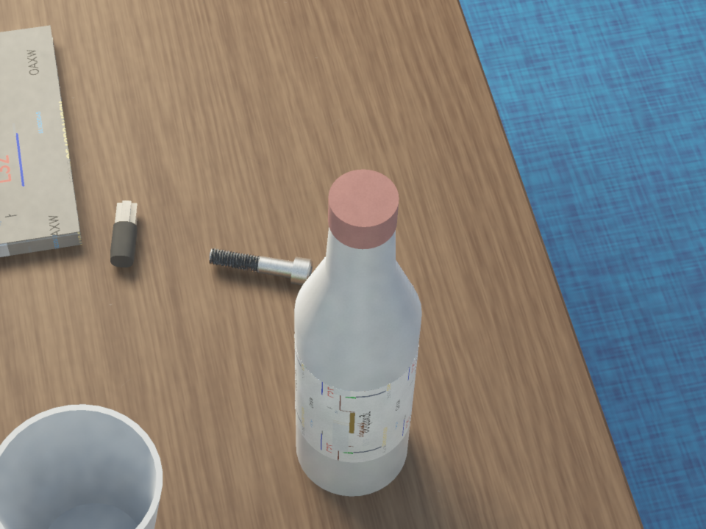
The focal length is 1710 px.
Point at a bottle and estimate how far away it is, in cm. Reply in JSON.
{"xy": [356, 344], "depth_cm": 78.3}
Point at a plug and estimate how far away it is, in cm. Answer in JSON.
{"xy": [124, 234], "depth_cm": 97.8}
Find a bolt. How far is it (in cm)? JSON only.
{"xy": [264, 264], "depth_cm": 97.0}
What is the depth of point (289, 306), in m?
0.970
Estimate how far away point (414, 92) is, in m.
1.056
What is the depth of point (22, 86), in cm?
103.7
